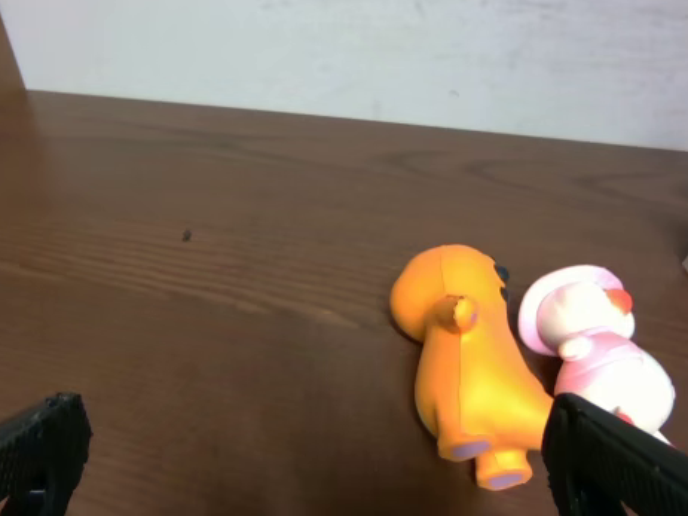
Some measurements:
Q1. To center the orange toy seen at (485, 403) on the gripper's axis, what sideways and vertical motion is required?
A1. 8.2 centimeters to the right, then 9.0 centimeters down.

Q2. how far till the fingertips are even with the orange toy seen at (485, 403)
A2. 9.8 centimeters.

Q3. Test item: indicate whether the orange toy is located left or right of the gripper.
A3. Right.

